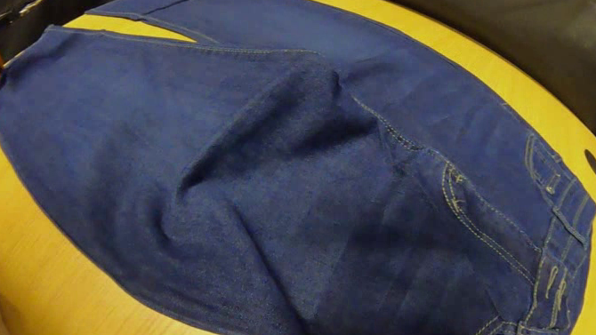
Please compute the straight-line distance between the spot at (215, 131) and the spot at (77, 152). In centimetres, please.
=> Best guess: 12.3 centimetres.
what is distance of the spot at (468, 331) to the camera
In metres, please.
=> 0.122 metres from the camera.
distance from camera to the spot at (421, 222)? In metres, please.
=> Looks like 0.163 metres.
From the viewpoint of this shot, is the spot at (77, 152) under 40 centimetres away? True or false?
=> true
